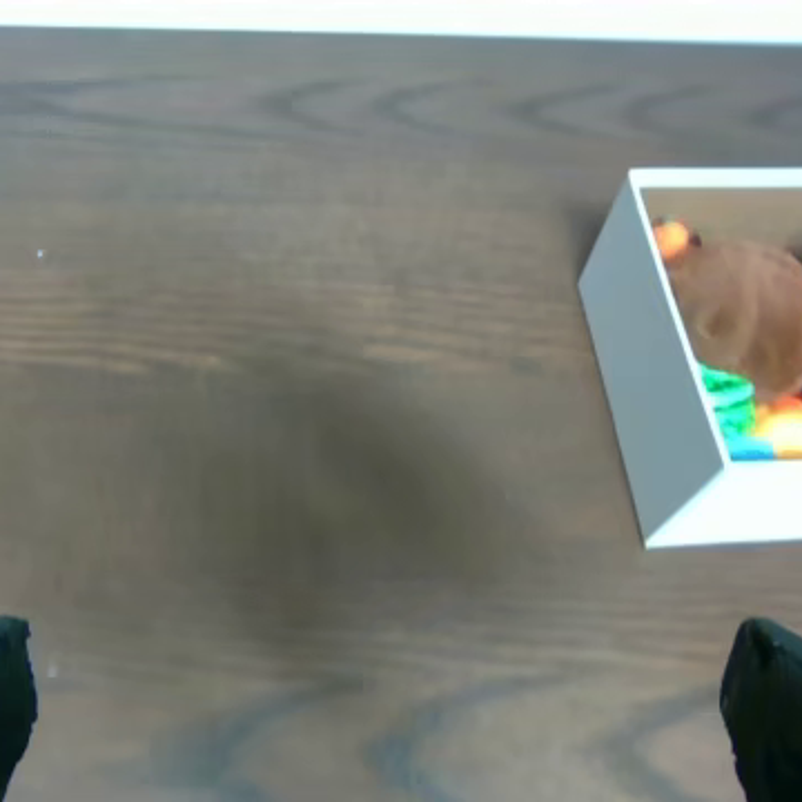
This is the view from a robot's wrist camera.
Question: How far should you strafe to line up with the container at column 644, row 382?
Answer: 14.9 cm to the right.

Question: What is the remaining forward travel for the fingers to reach the container at column 644, row 382?
Answer: Approx. 28.6 cm.

